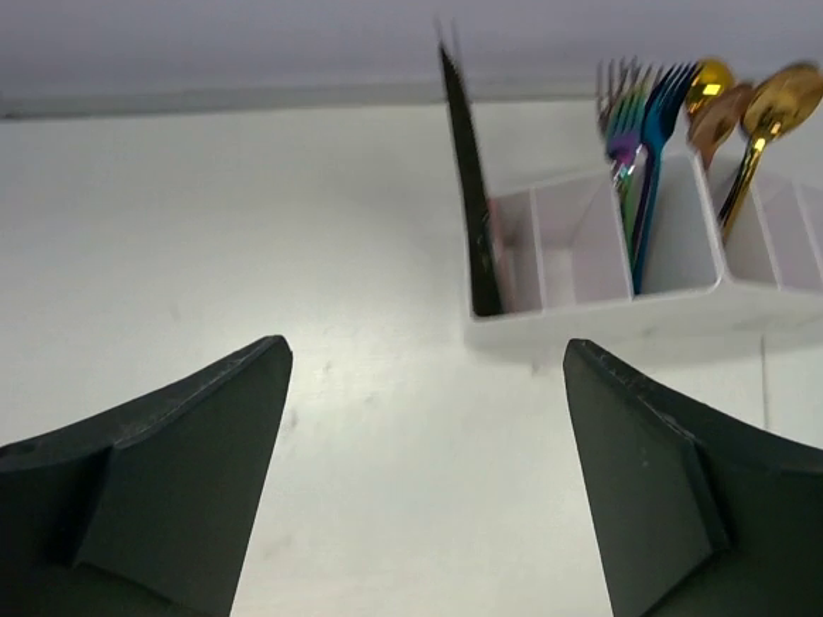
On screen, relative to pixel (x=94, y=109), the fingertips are lower.
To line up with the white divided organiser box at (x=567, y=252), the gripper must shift right.
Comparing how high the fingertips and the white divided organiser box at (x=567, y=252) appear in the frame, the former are lower.
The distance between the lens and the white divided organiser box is 430 mm.
